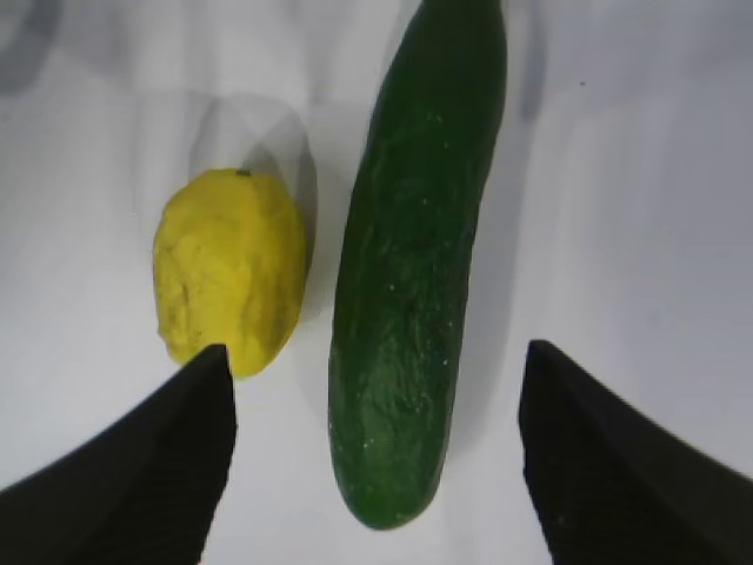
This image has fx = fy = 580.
1. Where would the lemon land, top or bottom, once the image is given a quarter-turn clockwise?
Top
2. After flipping this image so top swaps with bottom, is the lemon on the right or left?
Left
